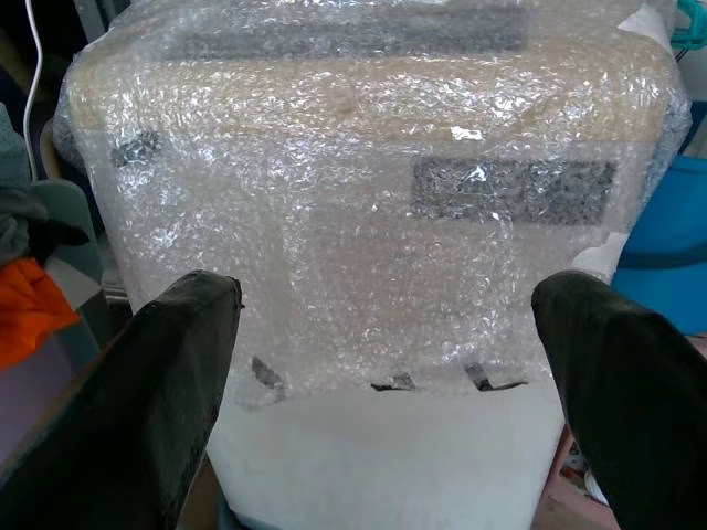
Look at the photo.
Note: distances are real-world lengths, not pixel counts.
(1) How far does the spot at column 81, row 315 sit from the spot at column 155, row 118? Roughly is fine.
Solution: ~29 centimeters
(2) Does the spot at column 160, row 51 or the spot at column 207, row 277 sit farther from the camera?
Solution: The spot at column 160, row 51
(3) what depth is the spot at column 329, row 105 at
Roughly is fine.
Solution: ~33 centimeters
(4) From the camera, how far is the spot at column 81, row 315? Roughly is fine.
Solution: ~53 centimeters
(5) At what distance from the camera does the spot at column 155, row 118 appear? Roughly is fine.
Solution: ~38 centimeters
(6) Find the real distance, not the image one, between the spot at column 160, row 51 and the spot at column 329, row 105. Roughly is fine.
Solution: ~16 centimeters
